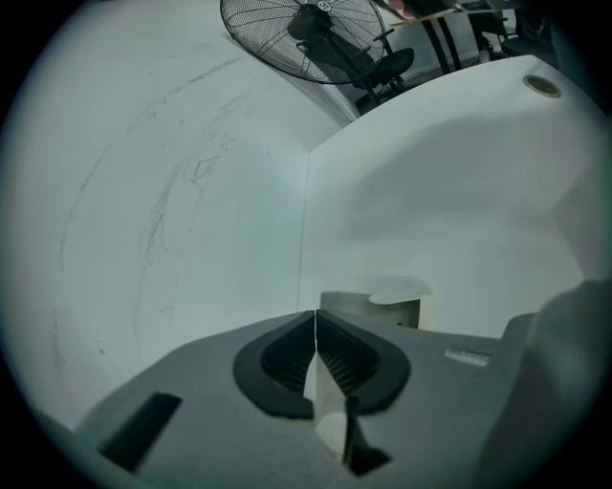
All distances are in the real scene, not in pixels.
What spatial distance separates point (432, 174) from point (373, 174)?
3.24 inches

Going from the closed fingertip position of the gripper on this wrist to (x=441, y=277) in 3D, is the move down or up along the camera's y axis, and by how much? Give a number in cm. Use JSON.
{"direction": "up", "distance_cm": 2.0}

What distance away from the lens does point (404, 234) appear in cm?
14.6

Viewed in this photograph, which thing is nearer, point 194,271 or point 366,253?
point 194,271

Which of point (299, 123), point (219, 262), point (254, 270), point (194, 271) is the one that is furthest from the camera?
point (299, 123)

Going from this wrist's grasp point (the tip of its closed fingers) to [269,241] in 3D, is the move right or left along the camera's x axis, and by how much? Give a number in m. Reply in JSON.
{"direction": "left", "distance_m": 0.067}

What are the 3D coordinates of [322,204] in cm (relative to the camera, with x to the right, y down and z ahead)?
(2.5, -6.8, 24.9)

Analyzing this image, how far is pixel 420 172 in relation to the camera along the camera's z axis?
144 mm

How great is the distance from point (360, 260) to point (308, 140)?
1.191ft

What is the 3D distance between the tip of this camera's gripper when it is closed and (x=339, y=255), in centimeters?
10.2

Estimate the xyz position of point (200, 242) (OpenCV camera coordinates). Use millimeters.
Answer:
(-125, -1, 145)

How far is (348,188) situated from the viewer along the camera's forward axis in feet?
0.72

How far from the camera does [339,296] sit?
0.18 m

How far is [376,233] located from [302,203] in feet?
0.54

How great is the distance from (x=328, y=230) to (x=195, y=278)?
0.624ft

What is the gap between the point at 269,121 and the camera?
262mm

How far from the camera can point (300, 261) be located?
0.815 feet

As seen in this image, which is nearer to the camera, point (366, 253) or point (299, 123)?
point (366, 253)

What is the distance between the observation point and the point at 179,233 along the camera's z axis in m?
0.13

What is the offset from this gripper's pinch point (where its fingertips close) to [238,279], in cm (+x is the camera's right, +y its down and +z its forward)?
(-9.6, -0.8, 5.9)

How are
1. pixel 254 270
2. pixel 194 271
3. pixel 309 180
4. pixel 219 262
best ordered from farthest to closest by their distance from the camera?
pixel 309 180
pixel 254 270
pixel 219 262
pixel 194 271

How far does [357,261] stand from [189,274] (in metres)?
0.20

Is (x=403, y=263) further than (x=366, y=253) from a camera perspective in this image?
No

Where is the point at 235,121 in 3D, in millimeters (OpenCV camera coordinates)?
(-134, -224, 202)

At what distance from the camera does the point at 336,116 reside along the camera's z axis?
60.2 centimetres

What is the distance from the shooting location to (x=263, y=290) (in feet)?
0.62

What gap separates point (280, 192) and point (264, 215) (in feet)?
0.20
